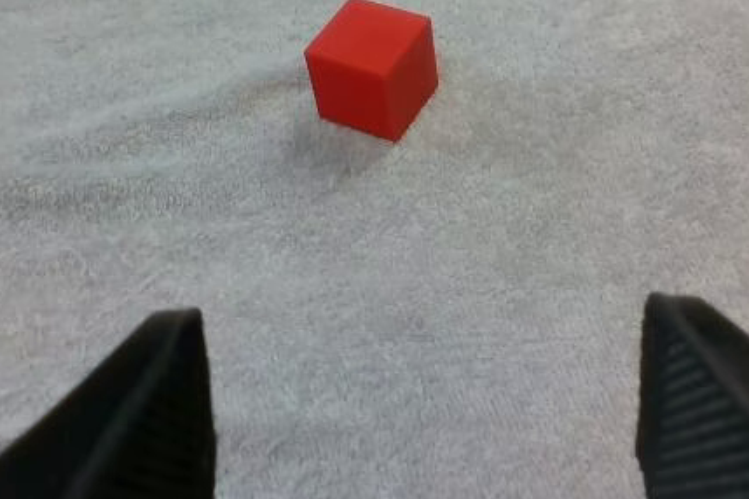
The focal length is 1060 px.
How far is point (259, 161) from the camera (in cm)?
44.6
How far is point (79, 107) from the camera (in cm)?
48.5
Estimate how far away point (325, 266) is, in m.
0.405
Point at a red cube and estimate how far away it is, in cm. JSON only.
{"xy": [372, 67], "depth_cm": 41.9}
